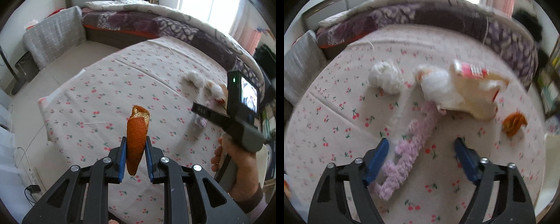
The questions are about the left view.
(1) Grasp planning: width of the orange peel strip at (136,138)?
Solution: 21 mm wide.
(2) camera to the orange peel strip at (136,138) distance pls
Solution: I'd estimate 107 mm.
